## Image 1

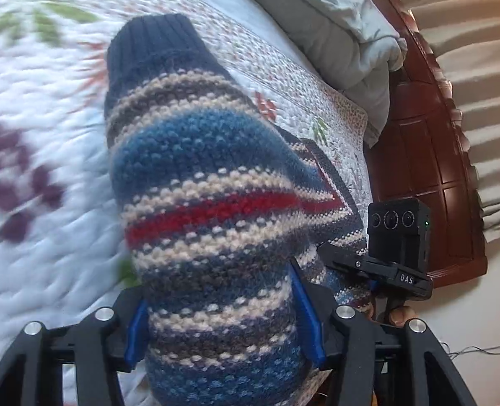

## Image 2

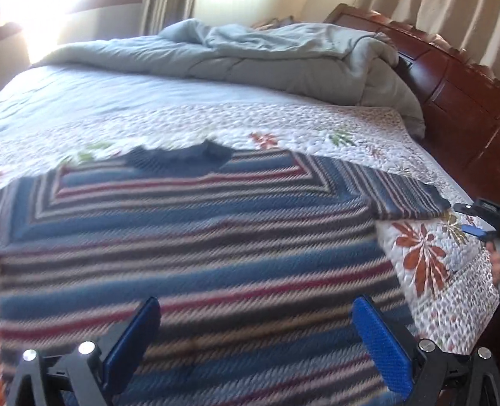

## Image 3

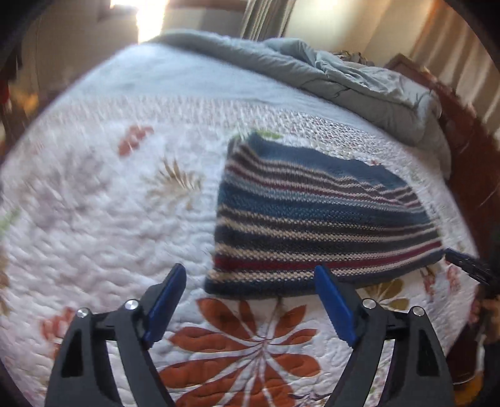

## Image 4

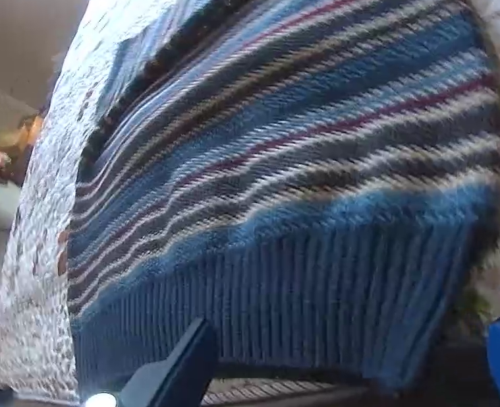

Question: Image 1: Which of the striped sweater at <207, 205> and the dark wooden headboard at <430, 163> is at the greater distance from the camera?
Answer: the dark wooden headboard

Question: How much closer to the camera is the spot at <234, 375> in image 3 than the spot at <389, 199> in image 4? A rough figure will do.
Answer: 7 cm

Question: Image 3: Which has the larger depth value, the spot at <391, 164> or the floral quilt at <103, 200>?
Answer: the spot at <391, 164>

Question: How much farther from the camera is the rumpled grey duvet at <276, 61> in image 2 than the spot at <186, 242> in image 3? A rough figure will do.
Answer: 52 cm

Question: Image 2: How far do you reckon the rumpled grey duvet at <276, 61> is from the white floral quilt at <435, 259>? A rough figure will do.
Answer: 75 cm

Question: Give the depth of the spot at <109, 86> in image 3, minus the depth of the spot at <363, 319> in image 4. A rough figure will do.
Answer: 20 cm

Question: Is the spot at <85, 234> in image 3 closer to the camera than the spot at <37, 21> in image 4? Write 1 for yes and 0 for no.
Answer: 1

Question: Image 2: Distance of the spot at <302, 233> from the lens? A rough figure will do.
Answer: 31 cm

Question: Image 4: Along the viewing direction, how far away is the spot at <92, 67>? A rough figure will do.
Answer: 93 cm

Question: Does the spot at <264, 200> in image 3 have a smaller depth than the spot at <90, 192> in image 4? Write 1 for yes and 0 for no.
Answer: 1

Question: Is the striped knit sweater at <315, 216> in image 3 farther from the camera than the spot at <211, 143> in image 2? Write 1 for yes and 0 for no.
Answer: 0

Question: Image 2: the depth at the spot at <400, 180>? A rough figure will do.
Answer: 51 cm

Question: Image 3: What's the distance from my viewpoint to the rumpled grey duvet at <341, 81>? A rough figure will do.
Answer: 61 cm

